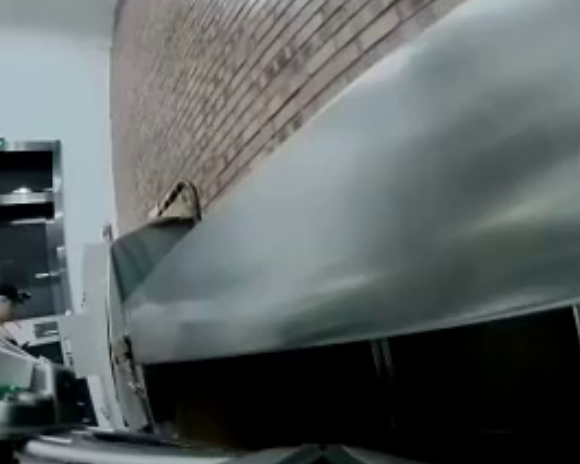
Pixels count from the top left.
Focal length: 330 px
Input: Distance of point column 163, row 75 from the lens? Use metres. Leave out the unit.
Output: 1.947
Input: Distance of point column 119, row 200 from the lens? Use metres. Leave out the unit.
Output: 3.107
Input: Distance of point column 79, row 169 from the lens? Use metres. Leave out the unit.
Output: 3.181
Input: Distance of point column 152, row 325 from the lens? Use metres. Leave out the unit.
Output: 0.286
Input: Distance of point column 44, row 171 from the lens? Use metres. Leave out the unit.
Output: 3.020
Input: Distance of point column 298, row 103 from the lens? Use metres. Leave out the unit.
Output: 0.936
